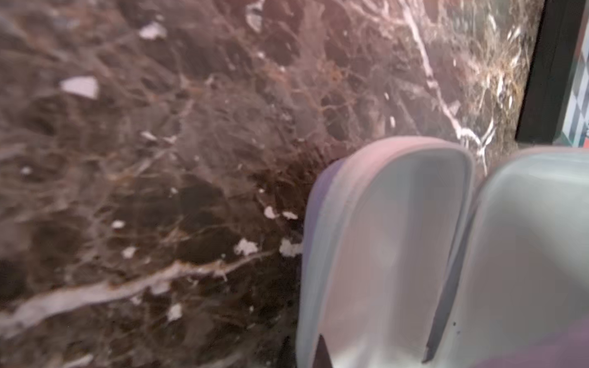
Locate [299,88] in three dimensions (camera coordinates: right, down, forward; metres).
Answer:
(0.002, -0.031, 0.098)

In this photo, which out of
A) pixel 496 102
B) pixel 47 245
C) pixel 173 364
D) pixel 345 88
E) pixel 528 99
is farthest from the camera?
pixel 528 99

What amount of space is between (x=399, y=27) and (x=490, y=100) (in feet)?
0.411

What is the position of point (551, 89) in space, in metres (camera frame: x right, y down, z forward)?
(0.221, -0.076, 0.238)

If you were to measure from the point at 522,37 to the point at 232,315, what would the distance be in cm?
29.4

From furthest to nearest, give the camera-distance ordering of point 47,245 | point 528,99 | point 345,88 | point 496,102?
point 528,99
point 496,102
point 345,88
point 47,245

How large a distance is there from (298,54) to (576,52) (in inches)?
10.94

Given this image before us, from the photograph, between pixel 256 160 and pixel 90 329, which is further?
pixel 256 160

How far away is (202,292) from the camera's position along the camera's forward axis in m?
0.086

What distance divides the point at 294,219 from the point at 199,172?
40mm

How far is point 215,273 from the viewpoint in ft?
0.287

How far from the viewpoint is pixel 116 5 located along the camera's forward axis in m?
0.064

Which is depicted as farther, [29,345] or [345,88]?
[345,88]

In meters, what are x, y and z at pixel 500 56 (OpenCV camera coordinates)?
(0.153, -0.088, 0.206)

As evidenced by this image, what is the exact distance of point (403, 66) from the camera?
13.4 cm

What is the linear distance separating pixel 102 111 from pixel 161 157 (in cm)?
1.6

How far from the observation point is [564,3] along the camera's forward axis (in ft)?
0.784

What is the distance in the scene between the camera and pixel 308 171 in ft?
0.347

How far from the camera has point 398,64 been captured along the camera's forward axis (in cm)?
13.1

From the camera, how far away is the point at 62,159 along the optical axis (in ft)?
0.202

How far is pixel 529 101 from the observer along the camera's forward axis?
24.8cm

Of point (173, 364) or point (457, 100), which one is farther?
point (457, 100)

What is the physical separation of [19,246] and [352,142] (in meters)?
0.106
